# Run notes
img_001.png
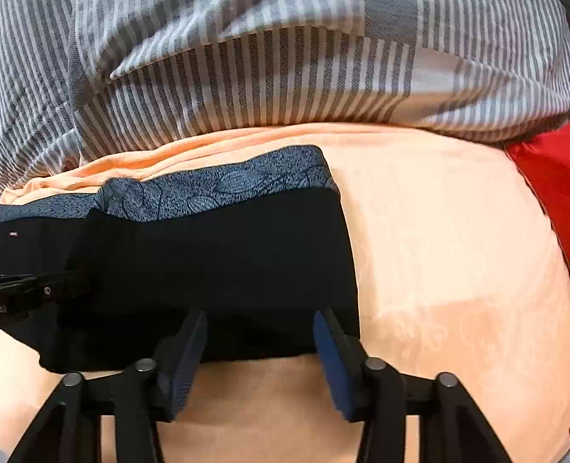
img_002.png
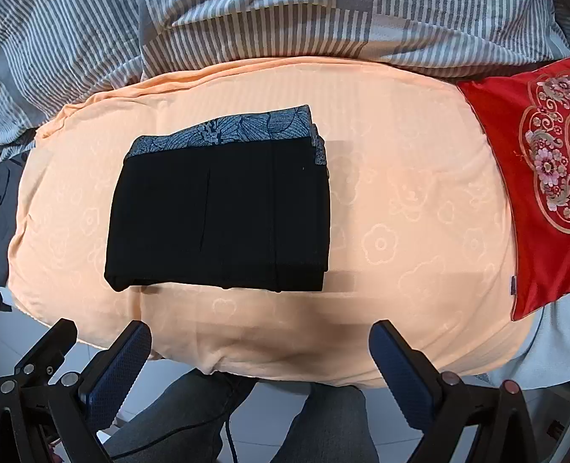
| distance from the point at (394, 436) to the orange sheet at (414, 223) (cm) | 97.8 |
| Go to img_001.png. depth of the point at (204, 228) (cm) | 18.6 |
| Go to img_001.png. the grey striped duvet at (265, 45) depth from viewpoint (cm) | 18.9 |
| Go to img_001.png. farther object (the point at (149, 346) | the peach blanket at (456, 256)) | peach blanket at (456, 256) |
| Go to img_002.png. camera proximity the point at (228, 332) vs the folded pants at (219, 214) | folded pants at (219, 214) |
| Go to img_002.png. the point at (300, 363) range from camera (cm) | 31.3 |
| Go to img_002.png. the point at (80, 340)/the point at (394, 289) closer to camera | point at (394, 289) |
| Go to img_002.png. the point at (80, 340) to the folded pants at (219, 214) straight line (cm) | 42.1 |
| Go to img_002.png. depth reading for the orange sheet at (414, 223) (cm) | 31.3 |
